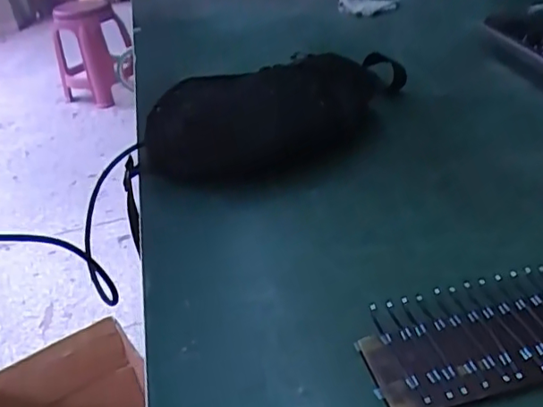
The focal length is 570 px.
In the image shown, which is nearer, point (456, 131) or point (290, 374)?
point (290, 374)

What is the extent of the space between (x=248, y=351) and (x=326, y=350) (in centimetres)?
5.1

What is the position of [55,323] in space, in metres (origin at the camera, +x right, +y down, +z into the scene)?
(-0.588, 0.327, 1.547)

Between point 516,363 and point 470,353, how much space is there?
2.6 cm

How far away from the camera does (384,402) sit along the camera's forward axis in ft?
1.066

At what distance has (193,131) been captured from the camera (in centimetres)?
56.2

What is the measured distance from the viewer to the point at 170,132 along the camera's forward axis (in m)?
0.571

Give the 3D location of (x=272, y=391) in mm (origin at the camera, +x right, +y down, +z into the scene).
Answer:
(1, 113, 341)

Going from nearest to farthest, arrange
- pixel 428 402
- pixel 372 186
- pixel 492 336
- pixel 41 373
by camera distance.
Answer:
1. pixel 428 402
2. pixel 492 336
3. pixel 372 186
4. pixel 41 373

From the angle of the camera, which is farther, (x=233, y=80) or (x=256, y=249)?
(x=233, y=80)

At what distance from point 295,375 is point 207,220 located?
200mm

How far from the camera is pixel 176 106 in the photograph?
565 millimetres

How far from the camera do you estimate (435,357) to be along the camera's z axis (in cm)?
34.7

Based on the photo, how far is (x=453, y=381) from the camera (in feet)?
1.086

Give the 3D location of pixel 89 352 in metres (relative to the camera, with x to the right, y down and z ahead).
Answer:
(-0.346, 0.283, 1.074)

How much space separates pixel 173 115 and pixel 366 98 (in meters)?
0.208

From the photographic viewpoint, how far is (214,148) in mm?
584

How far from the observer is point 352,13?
0.972 m

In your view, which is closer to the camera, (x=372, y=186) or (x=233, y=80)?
(x=372, y=186)

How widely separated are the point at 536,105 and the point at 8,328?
4.700ft

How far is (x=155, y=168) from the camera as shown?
58.9 cm

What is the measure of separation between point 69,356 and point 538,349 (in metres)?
0.913

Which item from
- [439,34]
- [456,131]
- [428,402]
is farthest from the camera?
[439,34]
